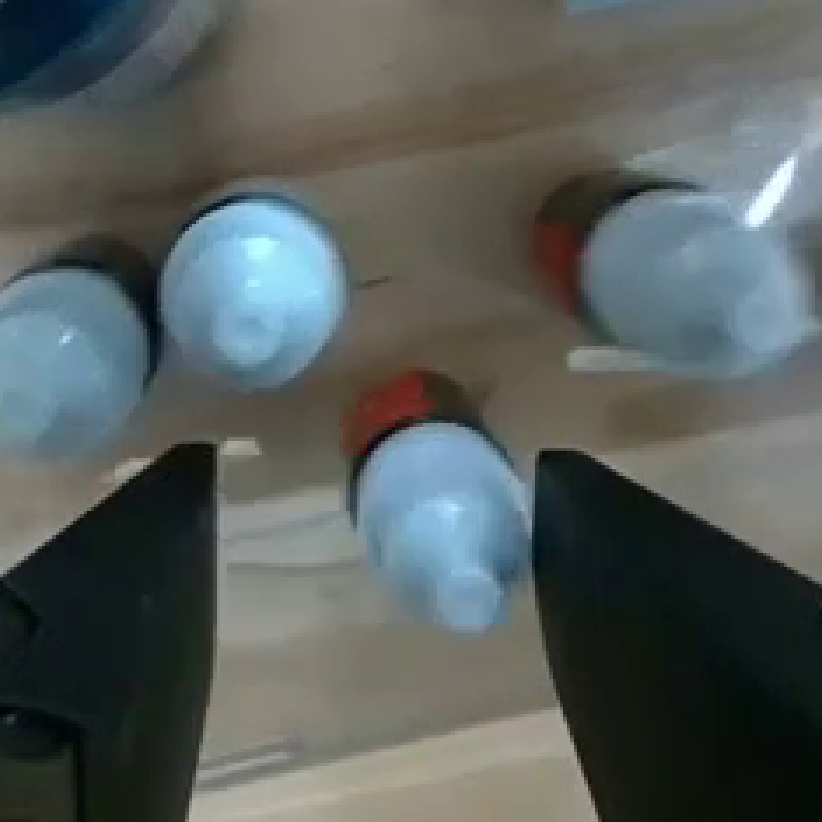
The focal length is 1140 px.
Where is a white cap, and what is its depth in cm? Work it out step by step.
Pixel: (257, 264)
Opposite edges: (186, 361), (319, 227)
Span in the image = sqrt((319 - 186)^2 + (361 - 227)^2) = 189 px
Real span ≈ 1.8 cm
Depth = focal length * real span / span in the image = 1140 * 1.8 / 189 = 10.9 cm
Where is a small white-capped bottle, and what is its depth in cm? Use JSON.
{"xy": [61, 341], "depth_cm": 10.4}
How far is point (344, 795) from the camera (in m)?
0.16
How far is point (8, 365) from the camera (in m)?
0.10
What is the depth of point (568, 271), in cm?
12.6
